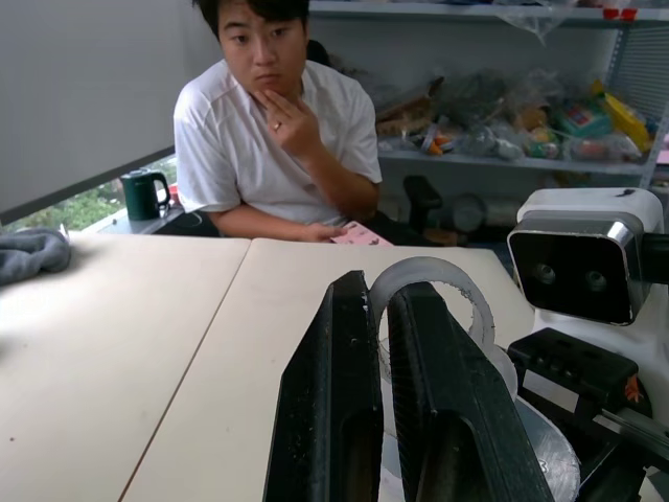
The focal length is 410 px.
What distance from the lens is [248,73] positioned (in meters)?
0.784

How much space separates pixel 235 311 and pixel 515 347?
374 millimetres

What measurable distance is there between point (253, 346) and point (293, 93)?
1.900 feet

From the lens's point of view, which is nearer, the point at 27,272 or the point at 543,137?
the point at 27,272

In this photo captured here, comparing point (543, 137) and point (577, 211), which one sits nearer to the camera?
point (577, 211)

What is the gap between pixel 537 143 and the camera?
4.811 ft

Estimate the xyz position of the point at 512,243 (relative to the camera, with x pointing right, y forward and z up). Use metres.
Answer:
(0.069, 0.160, 0.004)

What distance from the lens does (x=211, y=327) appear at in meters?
0.452

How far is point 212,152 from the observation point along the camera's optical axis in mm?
867

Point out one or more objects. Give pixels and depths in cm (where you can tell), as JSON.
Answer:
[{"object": "person", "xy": [274, 137], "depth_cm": 85.4}, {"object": "white plunger ring", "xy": [421, 270]}]

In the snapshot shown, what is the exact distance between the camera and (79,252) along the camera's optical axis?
0.593 meters

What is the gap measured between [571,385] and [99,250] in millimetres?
629

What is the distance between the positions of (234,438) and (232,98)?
70.2 centimetres

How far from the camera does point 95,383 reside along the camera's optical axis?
14.59 inches

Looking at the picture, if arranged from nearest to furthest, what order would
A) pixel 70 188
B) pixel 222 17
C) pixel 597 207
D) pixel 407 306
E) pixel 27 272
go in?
pixel 407 306 → pixel 597 207 → pixel 27 272 → pixel 222 17 → pixel 70 188

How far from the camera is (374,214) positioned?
1.075m

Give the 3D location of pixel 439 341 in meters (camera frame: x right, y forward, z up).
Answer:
(0.018, 0.070, -0.015)

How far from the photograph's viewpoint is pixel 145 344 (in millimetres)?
422
